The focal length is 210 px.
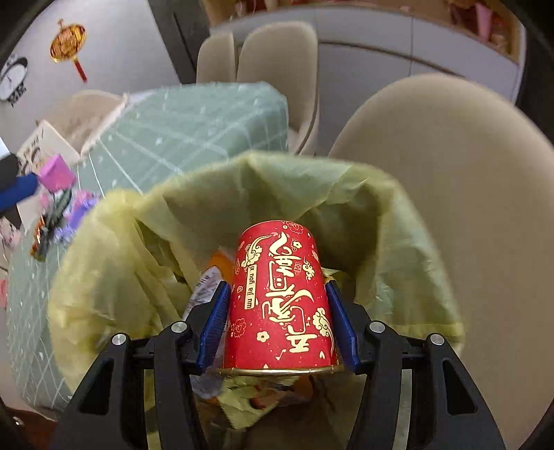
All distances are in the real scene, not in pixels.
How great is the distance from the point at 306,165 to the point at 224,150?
0.445ft

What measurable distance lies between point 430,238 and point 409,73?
842 mm

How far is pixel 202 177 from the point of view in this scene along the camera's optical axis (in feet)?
0.39

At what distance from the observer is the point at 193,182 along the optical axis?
0.382ft

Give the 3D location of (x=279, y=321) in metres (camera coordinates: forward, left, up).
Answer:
(0.084, -0.001, -0.037)

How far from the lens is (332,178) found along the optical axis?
0.13 m

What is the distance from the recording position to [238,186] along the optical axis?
13.4 cm

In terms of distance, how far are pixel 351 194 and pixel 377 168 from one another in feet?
0.24

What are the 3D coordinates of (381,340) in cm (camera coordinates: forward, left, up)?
(6.4, -3.8, -3.9)

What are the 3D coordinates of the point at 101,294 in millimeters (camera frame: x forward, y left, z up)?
(77, 88, -31)

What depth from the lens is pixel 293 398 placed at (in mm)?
104

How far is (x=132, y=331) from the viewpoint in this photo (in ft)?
0.30

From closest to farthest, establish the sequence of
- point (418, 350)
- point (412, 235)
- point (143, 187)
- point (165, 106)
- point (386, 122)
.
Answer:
1. point (418, 350)
2. point (412, 235)
3. point (386, 122)
4. point (143, 187)
5. point (165, 106)

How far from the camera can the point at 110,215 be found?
8.6 centimetres

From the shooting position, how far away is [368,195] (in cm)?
12.7

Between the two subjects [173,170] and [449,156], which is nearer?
[449,156]

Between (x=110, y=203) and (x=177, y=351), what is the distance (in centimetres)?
8.3

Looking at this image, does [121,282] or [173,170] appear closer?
[121,282]

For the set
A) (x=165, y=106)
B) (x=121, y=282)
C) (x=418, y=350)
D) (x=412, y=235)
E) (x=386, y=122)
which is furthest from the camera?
(x=165, y=106)

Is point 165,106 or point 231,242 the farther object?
point 165,106

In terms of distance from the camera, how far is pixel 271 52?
0.58m

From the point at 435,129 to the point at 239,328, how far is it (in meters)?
0.18
